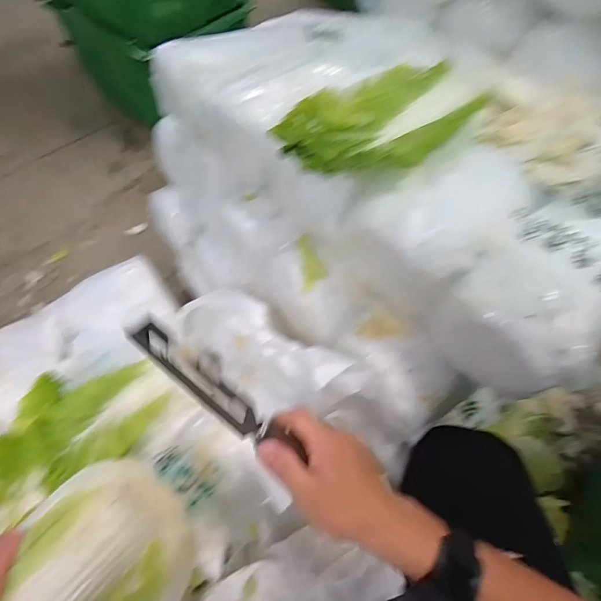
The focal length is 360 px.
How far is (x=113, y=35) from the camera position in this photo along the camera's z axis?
1120 millimetres

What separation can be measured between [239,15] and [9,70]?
88.8cm

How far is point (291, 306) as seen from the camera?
0.579 metres

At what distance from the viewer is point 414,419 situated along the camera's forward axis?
46.9 cm

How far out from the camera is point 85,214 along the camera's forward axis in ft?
3.832

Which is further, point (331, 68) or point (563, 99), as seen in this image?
point (331, 68)

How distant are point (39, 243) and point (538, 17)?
1.322 metres

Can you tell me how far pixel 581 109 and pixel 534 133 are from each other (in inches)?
4.96

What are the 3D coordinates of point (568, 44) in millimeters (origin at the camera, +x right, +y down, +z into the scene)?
(419, -401, 570)

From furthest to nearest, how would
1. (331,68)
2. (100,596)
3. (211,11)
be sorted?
1. (211,11)
2. (331,68)
3. (100,596)

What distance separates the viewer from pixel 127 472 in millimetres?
445

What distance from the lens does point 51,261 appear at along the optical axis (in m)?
1.095

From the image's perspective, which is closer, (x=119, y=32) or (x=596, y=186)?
(x=596, y=186)

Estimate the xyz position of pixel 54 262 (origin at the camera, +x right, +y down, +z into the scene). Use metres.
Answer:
(-0.741, -0.114, 1.096)

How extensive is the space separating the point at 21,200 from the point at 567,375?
1.517 metres

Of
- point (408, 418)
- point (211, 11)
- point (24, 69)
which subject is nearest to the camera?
point (408, 418)

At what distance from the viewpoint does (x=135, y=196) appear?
3.838 feet

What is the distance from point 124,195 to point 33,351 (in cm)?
59.9

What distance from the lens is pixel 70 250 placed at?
1.119 meters

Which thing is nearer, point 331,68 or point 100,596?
point 100,596

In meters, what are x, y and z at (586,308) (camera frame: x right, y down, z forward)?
(0.267, 0.007, 0.340)

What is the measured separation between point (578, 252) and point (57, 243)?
1.284m

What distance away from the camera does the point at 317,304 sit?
51.6 centimetres
